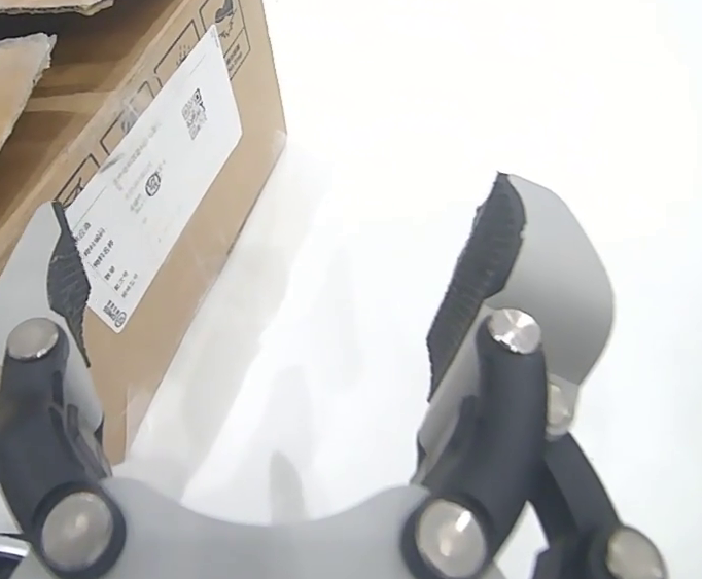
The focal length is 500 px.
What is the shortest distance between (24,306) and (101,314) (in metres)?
0.127

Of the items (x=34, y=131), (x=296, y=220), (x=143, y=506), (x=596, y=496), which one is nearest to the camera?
(x=143, y=506)

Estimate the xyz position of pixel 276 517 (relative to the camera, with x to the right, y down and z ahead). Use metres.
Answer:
(-0.039, 0.112, 0.259)

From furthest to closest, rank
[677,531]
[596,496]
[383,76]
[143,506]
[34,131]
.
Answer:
[383,76], [677,531], [34,131], [596,496], [143,506]

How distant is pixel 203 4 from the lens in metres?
0.196

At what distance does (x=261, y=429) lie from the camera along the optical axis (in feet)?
0.902

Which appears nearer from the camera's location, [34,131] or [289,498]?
[34,131]

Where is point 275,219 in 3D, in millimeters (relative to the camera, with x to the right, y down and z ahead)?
(-53, -45, 324)

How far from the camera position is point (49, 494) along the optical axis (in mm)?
66

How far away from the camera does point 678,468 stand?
0.875 ft

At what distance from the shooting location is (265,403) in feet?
0.920

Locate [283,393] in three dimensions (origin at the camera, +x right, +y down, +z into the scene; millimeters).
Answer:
(-40, 57, 282)

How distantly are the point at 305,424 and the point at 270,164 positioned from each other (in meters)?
0.167

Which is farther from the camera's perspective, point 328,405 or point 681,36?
point 681,36

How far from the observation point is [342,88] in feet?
1.211

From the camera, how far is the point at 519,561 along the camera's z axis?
0.779 ft

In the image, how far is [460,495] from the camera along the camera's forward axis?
73mm

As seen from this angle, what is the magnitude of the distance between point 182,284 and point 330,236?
100mm

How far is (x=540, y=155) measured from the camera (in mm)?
341

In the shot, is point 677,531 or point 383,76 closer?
point 677,531

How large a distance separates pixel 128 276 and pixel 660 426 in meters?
0.271

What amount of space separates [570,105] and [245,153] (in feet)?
0.783

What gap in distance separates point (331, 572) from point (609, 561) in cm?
4.3
